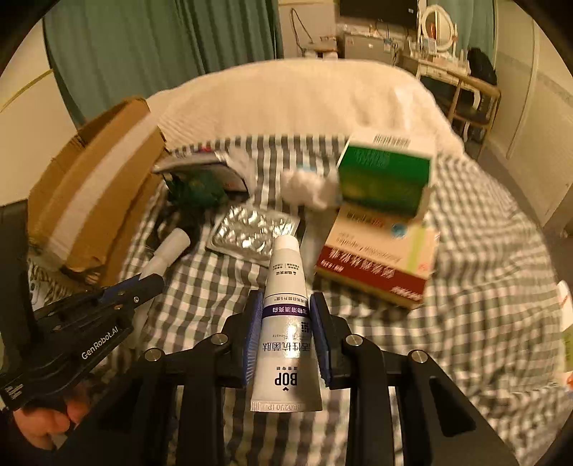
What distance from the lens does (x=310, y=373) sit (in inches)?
3.44

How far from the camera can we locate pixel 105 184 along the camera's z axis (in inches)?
7.77

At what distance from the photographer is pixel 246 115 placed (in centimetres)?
33.3

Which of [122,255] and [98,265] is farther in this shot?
[122,255]

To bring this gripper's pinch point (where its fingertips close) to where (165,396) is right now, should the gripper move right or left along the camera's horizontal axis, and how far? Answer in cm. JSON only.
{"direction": "left", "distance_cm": 4.1}

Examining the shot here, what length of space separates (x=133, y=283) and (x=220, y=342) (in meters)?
0.120

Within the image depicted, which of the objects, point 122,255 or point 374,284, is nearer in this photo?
point 374,284

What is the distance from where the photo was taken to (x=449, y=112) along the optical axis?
97.2 centimetres

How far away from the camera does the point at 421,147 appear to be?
0.165m

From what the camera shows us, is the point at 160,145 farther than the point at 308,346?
Yes

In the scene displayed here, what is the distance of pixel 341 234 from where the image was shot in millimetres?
194

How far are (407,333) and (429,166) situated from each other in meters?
0.146

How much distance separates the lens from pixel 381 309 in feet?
0.582

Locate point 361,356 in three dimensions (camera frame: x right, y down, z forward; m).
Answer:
(0.027, 0.041, 0.067)

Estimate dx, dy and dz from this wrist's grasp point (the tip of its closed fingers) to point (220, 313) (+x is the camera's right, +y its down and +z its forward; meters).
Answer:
(-0.061, 0.030, 0.057)

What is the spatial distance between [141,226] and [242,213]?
161mm

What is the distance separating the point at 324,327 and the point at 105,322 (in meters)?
0.126

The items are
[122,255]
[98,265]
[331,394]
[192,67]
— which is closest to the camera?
[331,394]

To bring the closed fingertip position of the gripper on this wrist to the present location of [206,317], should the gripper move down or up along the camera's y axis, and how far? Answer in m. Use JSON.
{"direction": "down", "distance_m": 0.035}

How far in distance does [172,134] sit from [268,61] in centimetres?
32.4

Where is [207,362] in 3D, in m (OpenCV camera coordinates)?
(-0.027, 0.042, 0.064)

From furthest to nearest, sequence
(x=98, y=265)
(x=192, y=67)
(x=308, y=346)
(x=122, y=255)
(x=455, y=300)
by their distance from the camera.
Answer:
(x=192, y=67) → (x=122, y=255) → (x=98, y=265) → (x=455, y=300) → (x=308, y=346)

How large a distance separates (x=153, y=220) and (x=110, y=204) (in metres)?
0.069

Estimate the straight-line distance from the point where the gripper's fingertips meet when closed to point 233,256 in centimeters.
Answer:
10.8

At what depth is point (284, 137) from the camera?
294 mm

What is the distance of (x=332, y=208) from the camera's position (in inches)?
8.91

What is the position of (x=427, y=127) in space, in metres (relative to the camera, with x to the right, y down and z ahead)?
(0.256, -0.205, 0.303)
